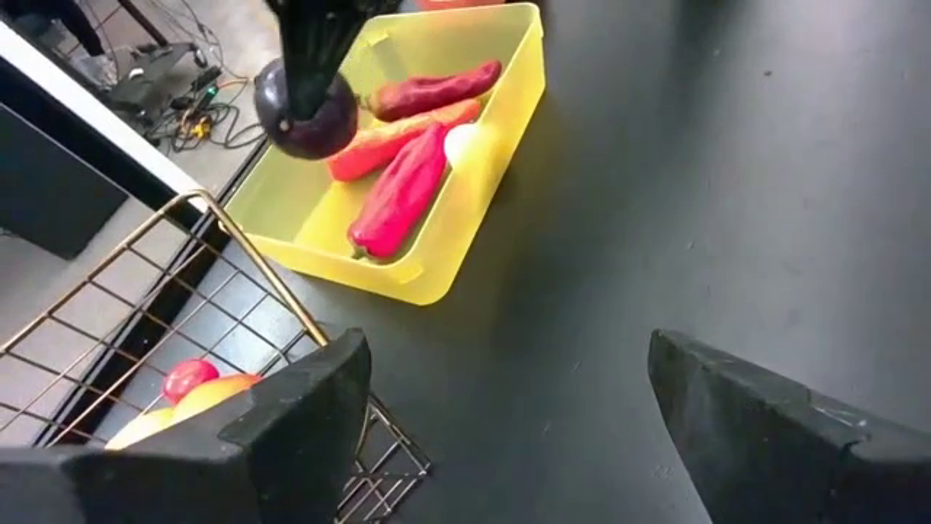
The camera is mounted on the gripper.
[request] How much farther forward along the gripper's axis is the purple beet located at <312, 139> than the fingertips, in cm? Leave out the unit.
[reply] 20.9
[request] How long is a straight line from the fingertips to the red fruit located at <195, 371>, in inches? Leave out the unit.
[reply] 11.0
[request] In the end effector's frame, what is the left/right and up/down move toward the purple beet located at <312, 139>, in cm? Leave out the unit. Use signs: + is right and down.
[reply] (-11.0, -3.0)
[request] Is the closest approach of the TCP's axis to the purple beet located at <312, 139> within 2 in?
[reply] No
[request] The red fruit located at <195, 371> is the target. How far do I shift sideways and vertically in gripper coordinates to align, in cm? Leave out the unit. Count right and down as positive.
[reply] (-19.2, 11.5)
